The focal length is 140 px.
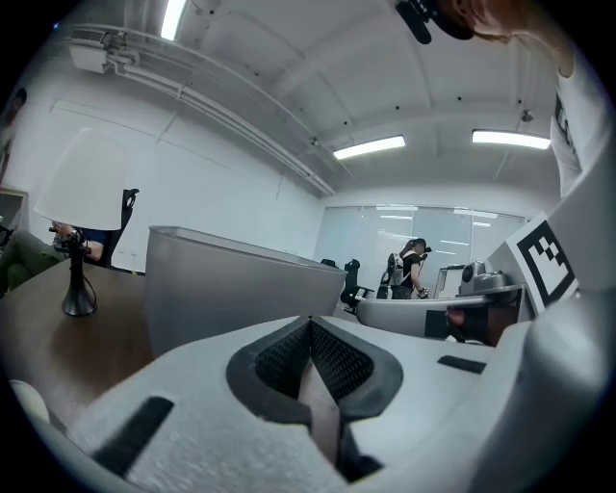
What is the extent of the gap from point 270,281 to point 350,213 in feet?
11.131

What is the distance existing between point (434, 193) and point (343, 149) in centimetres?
189.5

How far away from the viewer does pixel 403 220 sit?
2466mm

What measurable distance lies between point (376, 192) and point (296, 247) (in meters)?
2.278

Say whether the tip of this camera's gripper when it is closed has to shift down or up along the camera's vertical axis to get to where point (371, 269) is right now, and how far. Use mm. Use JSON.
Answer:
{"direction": "down", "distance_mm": 405}

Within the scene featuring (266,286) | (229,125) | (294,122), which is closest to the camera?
(266,286)

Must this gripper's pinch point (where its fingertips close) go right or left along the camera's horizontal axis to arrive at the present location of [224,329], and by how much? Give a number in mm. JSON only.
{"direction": "left", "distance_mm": 113}

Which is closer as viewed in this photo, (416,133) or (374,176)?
(416,133)

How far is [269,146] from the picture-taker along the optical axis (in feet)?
7.471

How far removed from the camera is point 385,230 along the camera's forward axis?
2.682 metres

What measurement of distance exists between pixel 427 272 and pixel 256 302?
2.836 metres

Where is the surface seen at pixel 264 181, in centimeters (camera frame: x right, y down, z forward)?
(-89.1, -134.1, 279.0)

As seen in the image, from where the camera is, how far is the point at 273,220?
3.066 metres

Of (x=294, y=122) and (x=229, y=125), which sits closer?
(x=229, y=125)

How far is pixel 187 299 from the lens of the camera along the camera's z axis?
0.417 ft

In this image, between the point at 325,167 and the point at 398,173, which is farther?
the point at 325,167

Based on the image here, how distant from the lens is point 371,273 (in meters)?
2.718

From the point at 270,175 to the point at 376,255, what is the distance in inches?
108.29

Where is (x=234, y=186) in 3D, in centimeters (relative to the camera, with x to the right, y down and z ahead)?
(-133.7, -110.1, 238.9)

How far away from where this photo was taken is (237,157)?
2319mm

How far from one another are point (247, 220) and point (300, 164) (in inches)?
60.15

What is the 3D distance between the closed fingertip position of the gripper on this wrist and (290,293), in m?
0.102

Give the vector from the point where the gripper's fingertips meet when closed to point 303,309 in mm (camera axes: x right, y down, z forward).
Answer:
(-14, 52, 120)

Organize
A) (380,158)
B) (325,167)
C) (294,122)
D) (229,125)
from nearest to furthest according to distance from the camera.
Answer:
1. (229,125)
2. (294,122)
3. (380,158)
4. (325,167)

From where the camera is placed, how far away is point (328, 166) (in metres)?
3.277

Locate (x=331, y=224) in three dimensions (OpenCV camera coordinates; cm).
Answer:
(60.9, -54.0, 359.6)

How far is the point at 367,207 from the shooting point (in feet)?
9.965
